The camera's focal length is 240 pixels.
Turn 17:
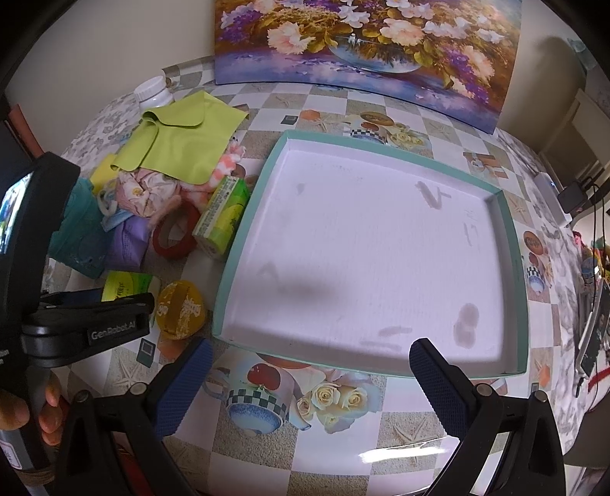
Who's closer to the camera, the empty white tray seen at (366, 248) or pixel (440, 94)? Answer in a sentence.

The closer one is the empty white tray seen at (366, 248).

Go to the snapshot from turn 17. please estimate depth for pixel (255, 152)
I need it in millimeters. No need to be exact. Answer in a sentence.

The depth is 281 mm.

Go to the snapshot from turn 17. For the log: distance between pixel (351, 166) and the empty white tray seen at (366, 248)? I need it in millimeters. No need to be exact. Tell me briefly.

Best guess: 107 mm.

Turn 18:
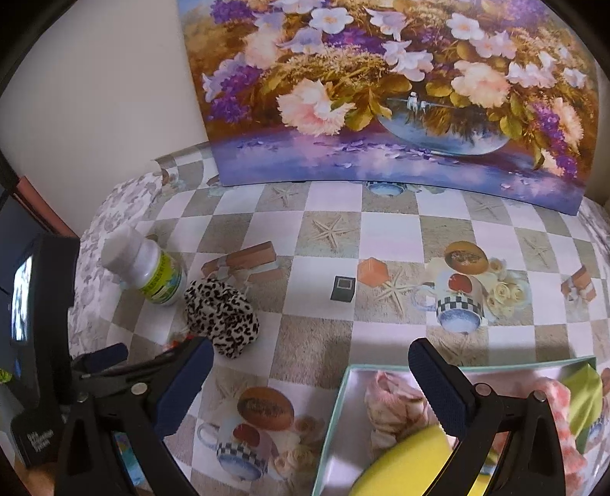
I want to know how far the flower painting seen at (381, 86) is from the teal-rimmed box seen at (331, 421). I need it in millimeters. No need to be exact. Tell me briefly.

Around 314 mm, point to point.

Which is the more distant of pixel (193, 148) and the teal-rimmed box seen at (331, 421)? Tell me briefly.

pixel (193, 148)

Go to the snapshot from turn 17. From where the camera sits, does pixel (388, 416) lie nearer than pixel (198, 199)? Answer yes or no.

Yes.

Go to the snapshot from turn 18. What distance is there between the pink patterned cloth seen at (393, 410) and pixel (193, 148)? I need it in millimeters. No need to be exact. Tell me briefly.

Looks like 451 mm.

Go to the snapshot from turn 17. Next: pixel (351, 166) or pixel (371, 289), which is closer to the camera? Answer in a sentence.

Pixel (371, 289) is closest.

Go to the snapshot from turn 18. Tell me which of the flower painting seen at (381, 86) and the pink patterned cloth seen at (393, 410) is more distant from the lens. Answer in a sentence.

The flower painting lies farther out.

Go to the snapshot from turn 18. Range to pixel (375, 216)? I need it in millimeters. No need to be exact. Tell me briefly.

255 mm from the camera.

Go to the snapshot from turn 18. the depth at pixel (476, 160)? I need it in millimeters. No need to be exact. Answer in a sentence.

The camera is 222 mm from pixel (476, 160).

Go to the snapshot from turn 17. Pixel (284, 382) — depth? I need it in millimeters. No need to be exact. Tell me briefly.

Close to 165 mm.

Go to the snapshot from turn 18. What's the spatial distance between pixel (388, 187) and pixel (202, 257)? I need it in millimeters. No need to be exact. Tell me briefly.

Straight line: 248 mm.

